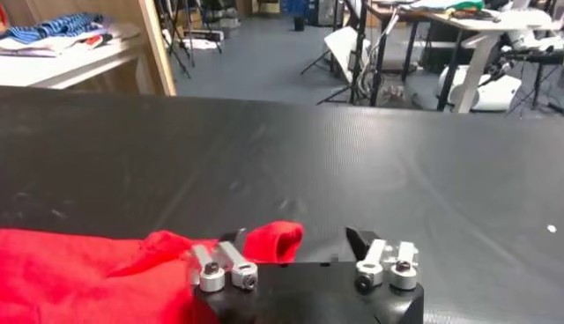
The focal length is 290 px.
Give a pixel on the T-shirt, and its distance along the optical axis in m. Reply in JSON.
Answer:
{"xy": [71, 274], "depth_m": 0.207}

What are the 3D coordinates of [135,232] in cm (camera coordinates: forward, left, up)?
(26.3, 13.5, -6.0)

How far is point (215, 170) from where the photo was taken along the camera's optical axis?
13.34 inches

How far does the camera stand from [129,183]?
32.1 centimetres

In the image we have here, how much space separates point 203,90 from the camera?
111.83 inches

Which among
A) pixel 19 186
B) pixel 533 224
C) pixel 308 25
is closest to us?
pixel 533 224

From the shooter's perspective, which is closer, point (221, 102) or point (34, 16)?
point (221, 102)

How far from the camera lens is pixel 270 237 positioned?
0.229 m

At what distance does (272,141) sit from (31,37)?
0.880 metres

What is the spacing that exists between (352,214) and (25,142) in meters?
0.449

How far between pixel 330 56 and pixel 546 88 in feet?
7.031

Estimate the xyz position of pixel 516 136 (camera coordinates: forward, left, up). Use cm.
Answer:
(38.9, -31.6, 4.1)

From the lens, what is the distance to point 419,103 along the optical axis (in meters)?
2.476

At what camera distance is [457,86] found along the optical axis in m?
2.278

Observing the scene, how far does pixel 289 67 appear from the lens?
3395mm

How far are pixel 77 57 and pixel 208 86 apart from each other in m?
2.161

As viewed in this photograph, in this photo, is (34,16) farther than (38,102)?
Yes

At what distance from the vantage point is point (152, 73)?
107.1 centimetres
